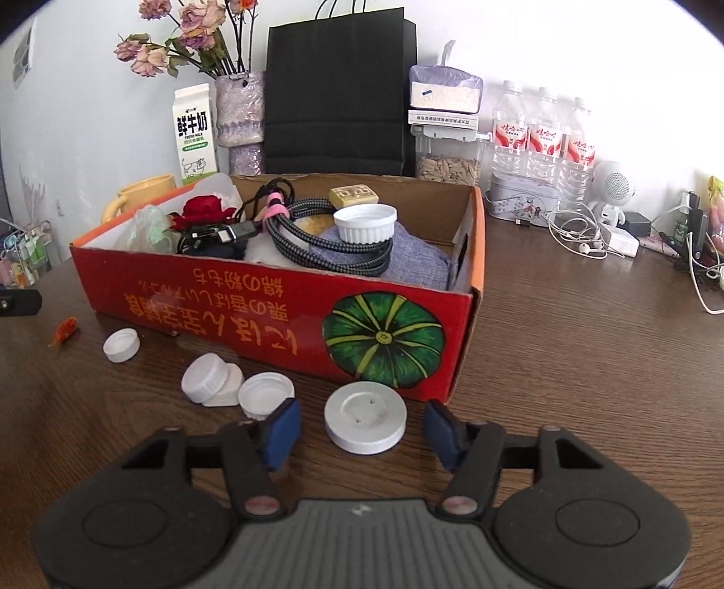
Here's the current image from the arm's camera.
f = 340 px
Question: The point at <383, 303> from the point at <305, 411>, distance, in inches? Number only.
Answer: 2.8

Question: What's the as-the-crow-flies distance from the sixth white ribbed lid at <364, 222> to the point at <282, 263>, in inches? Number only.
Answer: 2.1

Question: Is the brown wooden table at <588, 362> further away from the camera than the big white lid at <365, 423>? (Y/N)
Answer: Y

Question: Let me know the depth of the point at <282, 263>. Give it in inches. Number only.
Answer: 7.6

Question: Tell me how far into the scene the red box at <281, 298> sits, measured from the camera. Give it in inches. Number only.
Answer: 6.2

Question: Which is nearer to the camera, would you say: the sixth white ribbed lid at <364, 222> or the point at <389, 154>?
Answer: sixth white ribbed lid at <364, 222>

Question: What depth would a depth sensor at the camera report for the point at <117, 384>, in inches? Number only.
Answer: 7.0

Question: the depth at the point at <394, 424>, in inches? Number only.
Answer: 6.0

